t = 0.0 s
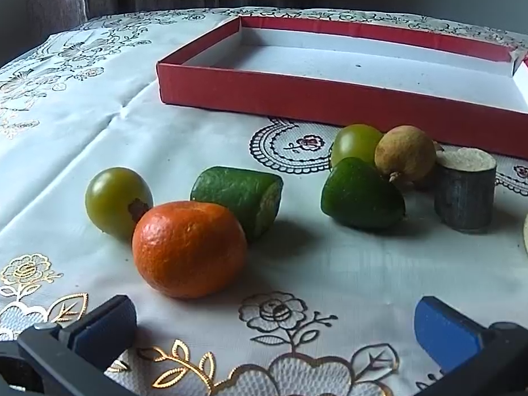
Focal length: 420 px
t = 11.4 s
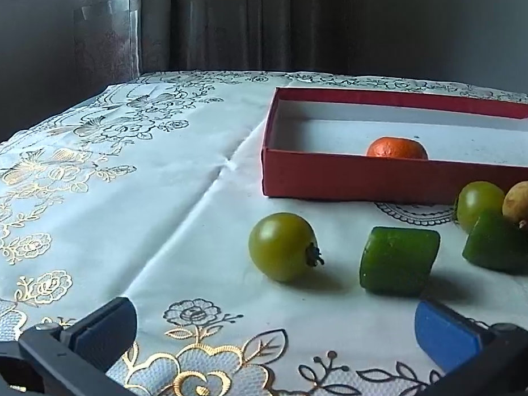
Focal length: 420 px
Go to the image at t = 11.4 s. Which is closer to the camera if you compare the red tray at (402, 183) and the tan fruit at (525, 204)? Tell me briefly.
That's the tan fruit.
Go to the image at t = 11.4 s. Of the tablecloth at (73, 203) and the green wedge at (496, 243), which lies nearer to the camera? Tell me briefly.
The green wedge is closer to the camera.
